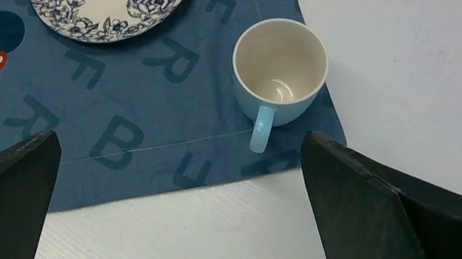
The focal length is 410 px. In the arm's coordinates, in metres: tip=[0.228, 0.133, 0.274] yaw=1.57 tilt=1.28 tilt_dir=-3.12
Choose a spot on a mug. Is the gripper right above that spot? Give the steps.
Mug: at (280, 57)
Going straight down, the gripper lands at: (209, 218)
Error right in the image ≈ 0.078 m
Error up in the image ≈ 0.147 m
Image right, in the arm's axes = (cos(yaw), sin(yaw)) = (cos(1.57), sin(1.57)) = (0.001, 1.000)
Image up, in the arm's axes = (-sin(yaw), cos(yaw)) = (-1.000, 0.001)
Move = error right × image right + error up × image up = 0.078 × (0.001, 1.000) + 0.147 × (-1.000, 0.001) = (-0.147, 0.078) m
Goal = tip + move = (0.228, 0.133) + (-0.147, 0.078) = (0.081, 0.211) m
Length of the move = √((-0.147)² + 0.078²) = 0.166 m
Lined up (within 0.02 m)? 0.166 ≥ 0.02, so no
